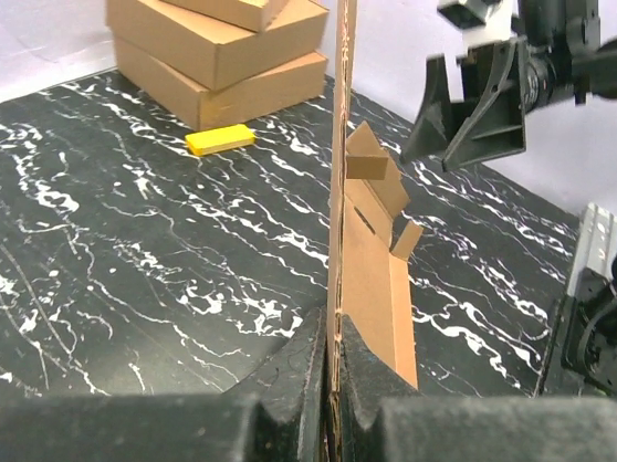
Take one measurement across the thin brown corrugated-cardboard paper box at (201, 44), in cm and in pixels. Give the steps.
Actual span ≈ 27.7 cm
Opposite edges: (134, 44), (319, 44)
Span in the image = 319 − 134 = 185 px
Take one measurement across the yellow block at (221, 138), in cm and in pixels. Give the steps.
Actual span ≈ 9.1 cm
Opposite edges: (188, 146), (252, 131)
Span in the image = √((252 − 188)² + (146 − 131)²) = 66 px
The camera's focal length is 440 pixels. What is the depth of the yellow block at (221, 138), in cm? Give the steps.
Depth = focal length × actual span ÷ span in the image = 440 × 9.1 ÷ 66 = 60.7 cm
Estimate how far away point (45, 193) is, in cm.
44.9
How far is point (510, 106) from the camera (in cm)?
39.5
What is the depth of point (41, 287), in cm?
38.1
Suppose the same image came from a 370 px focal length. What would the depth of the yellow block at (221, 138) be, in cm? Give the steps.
Depth = focal length × actual span ÷ span in the image = 370 × 9.1 ÷ 66 = 51.0 cm
